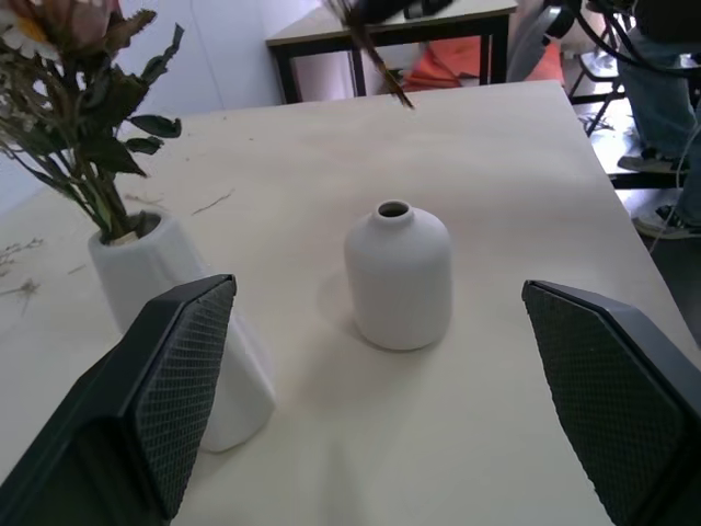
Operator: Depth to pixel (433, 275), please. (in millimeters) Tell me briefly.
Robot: 265 mm.
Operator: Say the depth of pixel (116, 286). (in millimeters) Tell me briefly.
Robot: Maybe 199 mm.
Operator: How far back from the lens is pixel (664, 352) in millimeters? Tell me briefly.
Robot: Around 66 mm.
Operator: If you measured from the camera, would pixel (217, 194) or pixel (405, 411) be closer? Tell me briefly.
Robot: Pixel (405, 411) is in front.
